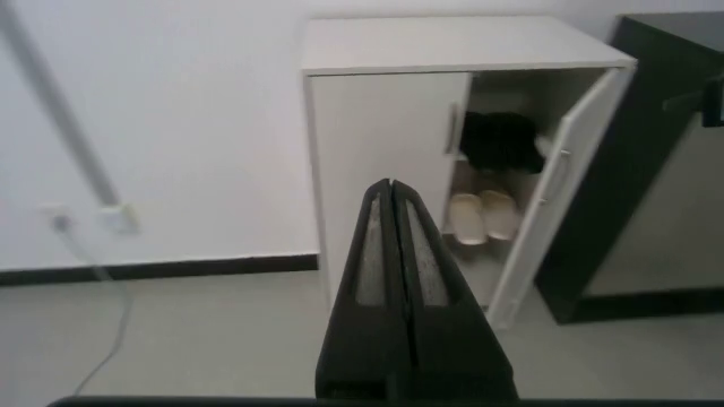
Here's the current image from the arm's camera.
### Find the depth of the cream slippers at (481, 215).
0.869m.

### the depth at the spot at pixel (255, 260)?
1.122m.

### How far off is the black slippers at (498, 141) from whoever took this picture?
0.725m.

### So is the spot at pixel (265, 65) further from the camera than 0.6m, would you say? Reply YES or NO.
YES.

